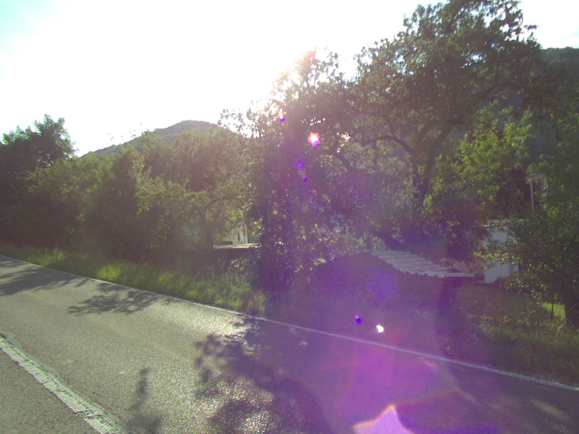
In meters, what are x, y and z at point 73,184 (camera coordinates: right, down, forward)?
(-12.78, -1.90, 26.19)

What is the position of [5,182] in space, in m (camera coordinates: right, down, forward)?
(-18.07, -2.17, 28.50)

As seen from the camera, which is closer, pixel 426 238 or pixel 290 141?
pixel 290 141

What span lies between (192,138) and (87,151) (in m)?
14.7

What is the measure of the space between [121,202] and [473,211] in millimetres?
13407

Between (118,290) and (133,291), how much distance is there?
1.03ft

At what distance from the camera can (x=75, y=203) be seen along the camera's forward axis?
25590 mm

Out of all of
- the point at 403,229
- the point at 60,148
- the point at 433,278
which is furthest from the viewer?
the point at 60,148

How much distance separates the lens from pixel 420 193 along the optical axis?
11587 millimetres

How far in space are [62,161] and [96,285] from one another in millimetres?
24418

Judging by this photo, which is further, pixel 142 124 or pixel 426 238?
pixel 142 124

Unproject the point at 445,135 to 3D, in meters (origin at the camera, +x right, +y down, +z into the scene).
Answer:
(4.38, -2.22, 11.62)

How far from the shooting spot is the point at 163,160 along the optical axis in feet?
81.6

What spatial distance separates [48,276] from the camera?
1253cm

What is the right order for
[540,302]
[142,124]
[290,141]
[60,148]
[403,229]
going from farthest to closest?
[60,148]
[142,124]
[540,302]
[403,229]
[290,141]

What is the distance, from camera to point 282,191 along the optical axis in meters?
9.07

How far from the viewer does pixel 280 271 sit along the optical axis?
9.34 m

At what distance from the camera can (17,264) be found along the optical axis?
16.7 m

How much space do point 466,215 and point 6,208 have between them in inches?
1151

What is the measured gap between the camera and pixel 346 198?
28.7 ft

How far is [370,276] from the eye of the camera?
913cm

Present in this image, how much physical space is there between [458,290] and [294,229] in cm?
367
